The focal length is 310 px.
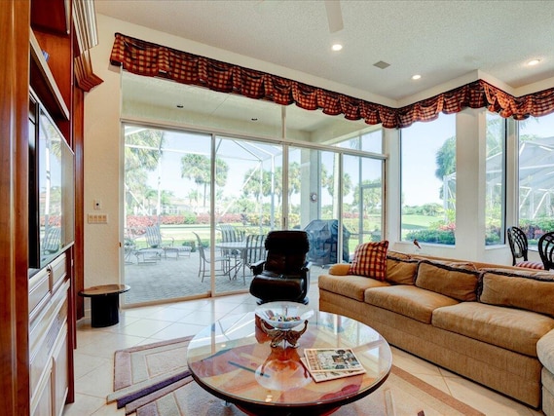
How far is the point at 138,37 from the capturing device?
3708 mm

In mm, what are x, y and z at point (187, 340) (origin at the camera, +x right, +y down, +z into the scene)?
(-814, 1207, 2882)

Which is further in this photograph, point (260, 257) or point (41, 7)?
point (260, 257)

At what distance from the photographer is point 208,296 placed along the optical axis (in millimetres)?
4367

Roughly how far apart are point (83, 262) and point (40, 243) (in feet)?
8.56

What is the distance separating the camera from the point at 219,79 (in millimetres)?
4122

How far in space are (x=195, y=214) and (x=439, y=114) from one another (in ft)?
14.2

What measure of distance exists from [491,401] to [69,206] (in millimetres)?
2965

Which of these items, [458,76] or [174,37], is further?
[458,76]

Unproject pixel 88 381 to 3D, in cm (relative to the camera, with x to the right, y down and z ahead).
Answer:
(-132, 121, 223)

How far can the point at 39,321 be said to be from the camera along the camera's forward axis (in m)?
1.26

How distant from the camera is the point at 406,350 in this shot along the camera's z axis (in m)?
2.61

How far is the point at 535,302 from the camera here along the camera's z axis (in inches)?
86.8

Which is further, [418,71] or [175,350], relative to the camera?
[418,71]

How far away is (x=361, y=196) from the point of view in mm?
5833

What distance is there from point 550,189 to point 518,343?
4.30 m

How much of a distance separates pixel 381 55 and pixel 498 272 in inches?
124

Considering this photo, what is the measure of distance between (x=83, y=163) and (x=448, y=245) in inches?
211

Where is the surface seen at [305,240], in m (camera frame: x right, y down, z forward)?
(0.36, 0.40, 3.91)

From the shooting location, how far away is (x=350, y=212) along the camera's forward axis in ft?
18.6

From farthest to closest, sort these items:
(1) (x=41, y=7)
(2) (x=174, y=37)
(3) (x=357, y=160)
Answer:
(3) (x=357, y=160) > (2) (x=174, y=37) > (1) (x=41, y=7)

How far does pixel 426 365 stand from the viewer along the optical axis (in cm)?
240

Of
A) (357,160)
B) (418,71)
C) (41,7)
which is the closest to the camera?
(41,7)
